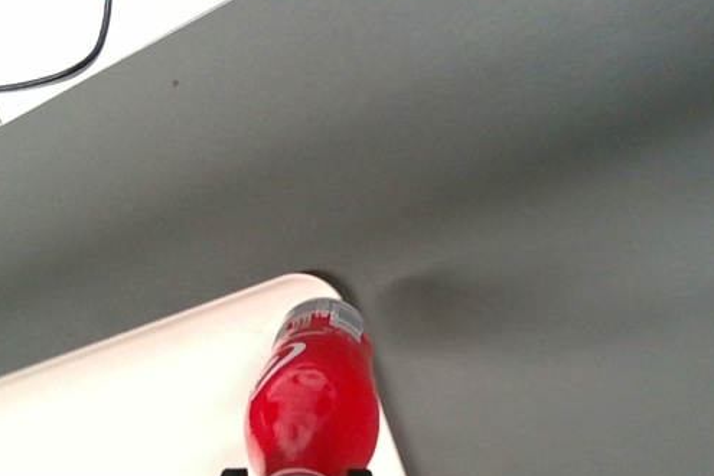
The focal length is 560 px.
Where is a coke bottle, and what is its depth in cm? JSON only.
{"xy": [310, 411], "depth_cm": 18.1}
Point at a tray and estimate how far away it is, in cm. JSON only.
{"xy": [74, 455], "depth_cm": 44.0}
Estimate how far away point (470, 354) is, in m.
0.377
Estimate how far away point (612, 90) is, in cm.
34.2
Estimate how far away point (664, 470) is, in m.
0.366
